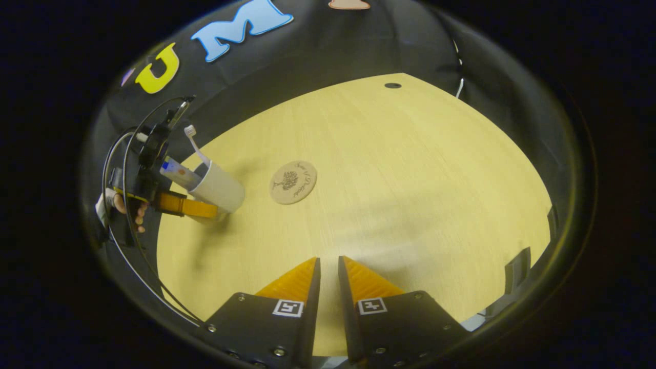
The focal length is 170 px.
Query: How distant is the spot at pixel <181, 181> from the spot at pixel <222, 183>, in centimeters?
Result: 7.6cm
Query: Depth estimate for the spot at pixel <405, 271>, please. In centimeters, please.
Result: 15.8cm
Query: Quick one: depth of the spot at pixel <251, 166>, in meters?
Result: 0.348m
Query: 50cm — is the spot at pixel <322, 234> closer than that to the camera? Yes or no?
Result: Yes
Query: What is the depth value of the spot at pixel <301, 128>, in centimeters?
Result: 36.6cm
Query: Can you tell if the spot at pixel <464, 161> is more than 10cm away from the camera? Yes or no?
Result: Yes
